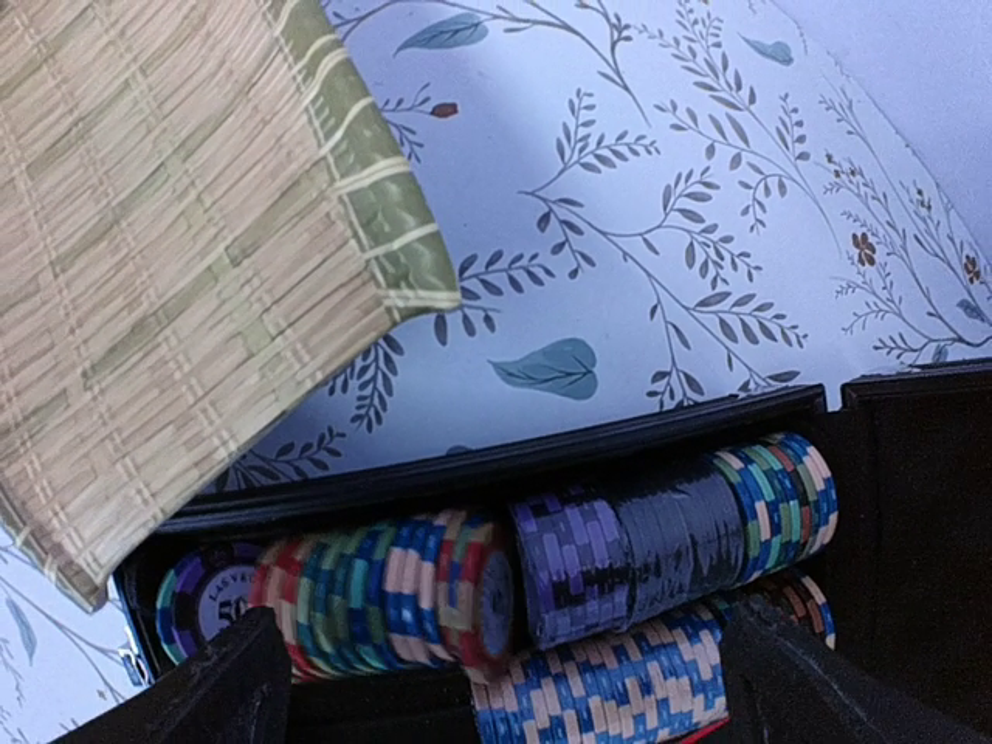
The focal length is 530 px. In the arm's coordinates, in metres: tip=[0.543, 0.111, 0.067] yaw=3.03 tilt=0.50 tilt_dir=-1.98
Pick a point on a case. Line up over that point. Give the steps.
Case: at (904, 569)
Spot straight below the gripper: (494, 606)
Offset right in the picture ≈ 0.125 m
Offset up in the picture ≈ -0.011 m, ignoring height (the point only appears above the landing spot because of the viewpoint)
Picture right, in the arm's axes = (cos(yaw), sin(yaw)) = (cos(3.03), sin(3.03)) = (-0.994, 0.111)
Picture up, in the arm's axes = (-sin(yaw), cos(yaw)) = (-0.111, -0.994)
Move = offset right × picture right + offset up × picture up = 0.125 × (-0.994, 0.111) + (-0.011) × (-0.111, -0.994) = (-0.123, 0.025) m
Goal = tip + move = (0.543, 0.111) + (-0.123, 0.025) = (0.420, 0.136) m
Distance to move = √((-0.123)² + 0.025²) = 0.126 m
Lined up already (within 0.02 m)? 0.126 ≥ 0.02, so no
